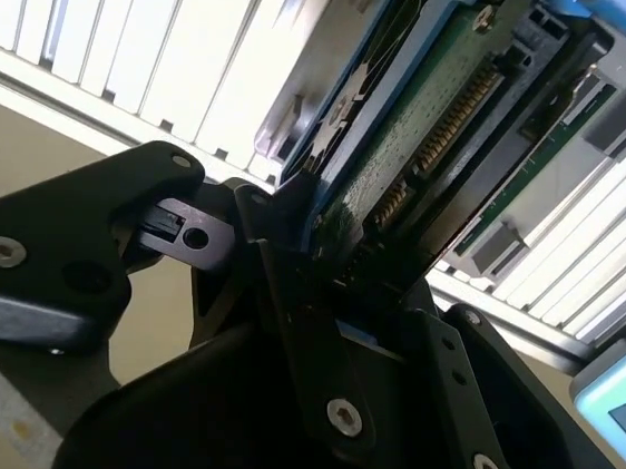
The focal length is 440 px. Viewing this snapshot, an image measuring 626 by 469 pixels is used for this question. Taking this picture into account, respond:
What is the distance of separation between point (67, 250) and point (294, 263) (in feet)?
0.145

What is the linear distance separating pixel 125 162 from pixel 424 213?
71mm

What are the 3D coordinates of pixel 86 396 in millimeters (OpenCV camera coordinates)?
(-32, 23, 63)

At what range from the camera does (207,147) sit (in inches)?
11.84

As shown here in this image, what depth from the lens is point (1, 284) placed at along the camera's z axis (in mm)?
62

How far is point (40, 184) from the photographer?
8.2cm

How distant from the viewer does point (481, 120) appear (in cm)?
9.4

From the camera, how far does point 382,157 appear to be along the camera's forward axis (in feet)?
0.375

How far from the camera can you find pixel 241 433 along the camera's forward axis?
0.217 ft

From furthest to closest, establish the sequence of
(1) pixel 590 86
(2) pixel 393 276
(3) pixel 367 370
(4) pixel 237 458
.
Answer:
1. (1) pixel 590 86
2. (2) pixel 393 276
3. (3) pixel 367 370
4. (4) pixel 237 458

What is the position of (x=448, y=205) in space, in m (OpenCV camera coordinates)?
(0.031, -0.007, 0.102)

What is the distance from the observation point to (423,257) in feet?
0.356

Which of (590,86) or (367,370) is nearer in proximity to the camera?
(367,370)

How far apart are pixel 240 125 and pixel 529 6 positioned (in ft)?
0.746

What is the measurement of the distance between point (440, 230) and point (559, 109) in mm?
35

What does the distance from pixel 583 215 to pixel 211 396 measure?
332 mm

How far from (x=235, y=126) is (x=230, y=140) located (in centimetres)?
1.1

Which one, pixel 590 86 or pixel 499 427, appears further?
pixel 590 86

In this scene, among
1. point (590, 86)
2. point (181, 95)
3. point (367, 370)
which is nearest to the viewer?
point (367, 370)

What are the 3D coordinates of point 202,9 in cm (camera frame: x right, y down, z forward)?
(-6.5, -13.2, 25.4)

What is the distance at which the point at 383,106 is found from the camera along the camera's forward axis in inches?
4.77

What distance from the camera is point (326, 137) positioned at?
0.163m

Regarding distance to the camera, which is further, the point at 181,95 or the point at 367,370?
the point at 181,95
